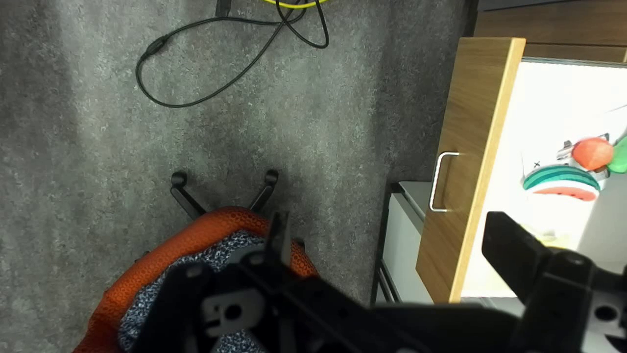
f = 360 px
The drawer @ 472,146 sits 21 in from the camera.
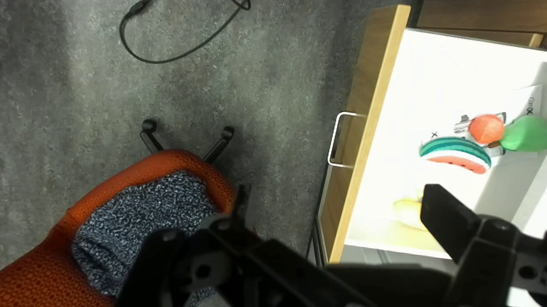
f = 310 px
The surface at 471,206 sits 27 in from the camera.
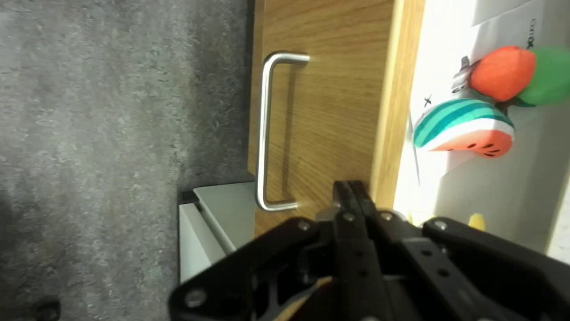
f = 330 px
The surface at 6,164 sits 32 in from the camera.
